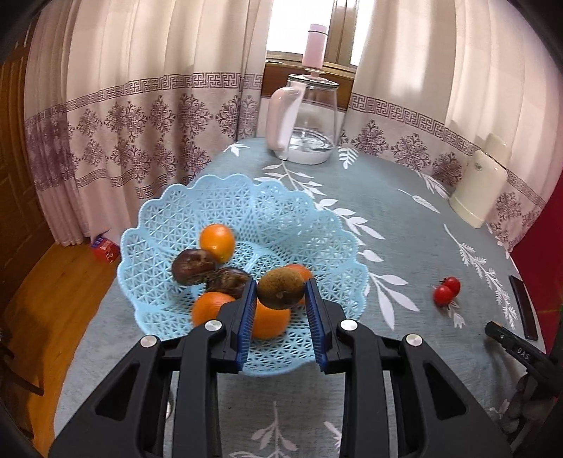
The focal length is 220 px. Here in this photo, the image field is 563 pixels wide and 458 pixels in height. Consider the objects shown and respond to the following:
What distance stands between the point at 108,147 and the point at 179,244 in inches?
33.28

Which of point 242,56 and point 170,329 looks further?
point 242,56

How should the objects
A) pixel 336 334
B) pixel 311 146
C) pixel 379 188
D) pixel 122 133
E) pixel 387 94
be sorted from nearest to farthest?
1. pixel 336 334
2. pixel 379 188
3. pixel 311 146
4. pixel 387 94
5. pixel 122 133

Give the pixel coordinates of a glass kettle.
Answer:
(306, 123)

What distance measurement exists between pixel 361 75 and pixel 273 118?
1.080ft

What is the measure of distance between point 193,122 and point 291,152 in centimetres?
37.9

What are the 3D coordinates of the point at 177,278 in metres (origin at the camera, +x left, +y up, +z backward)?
(0.086, -0.040, -0.166)

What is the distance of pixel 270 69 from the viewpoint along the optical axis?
1.709 feet

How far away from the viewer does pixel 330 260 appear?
22.2cm

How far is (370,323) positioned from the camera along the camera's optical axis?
19.3 cm

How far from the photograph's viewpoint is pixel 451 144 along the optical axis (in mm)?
528

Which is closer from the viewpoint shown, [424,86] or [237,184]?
[237,184]

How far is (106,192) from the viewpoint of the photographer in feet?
2.726

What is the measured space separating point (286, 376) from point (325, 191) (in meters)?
0.297

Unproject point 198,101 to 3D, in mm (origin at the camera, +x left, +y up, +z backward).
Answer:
(245, 392, -541)

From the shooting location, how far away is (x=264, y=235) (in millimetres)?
258

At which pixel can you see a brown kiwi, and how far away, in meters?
(280, 288), 0.109 meters

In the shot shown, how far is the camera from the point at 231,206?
25.5 centimetres

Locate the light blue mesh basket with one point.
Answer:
(217,197)

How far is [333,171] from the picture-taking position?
445mm
